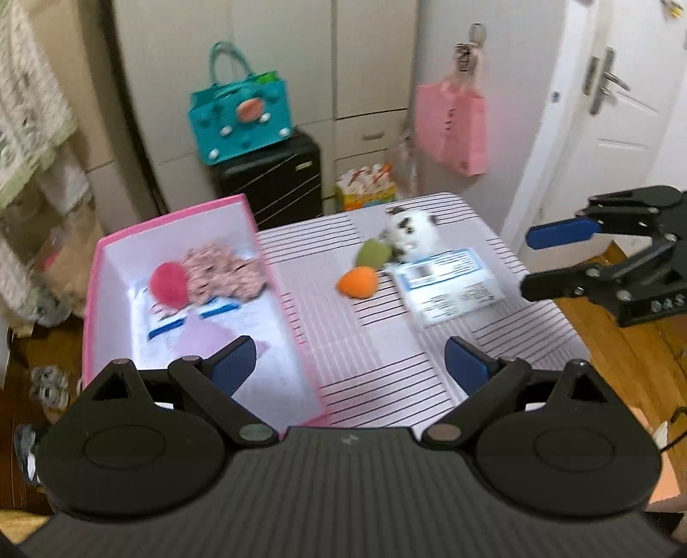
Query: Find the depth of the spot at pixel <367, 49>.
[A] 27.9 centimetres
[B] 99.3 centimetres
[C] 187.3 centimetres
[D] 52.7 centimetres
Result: B
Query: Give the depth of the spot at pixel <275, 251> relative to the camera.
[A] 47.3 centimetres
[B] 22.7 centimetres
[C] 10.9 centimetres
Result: A
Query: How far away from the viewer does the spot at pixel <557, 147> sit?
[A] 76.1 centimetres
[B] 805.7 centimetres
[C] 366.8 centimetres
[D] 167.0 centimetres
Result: A
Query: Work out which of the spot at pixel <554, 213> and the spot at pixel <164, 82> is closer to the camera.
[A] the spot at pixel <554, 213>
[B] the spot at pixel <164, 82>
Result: B
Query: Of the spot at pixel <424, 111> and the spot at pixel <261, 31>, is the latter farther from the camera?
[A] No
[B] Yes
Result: A
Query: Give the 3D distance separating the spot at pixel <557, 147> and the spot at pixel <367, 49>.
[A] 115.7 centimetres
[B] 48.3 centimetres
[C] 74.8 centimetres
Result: C
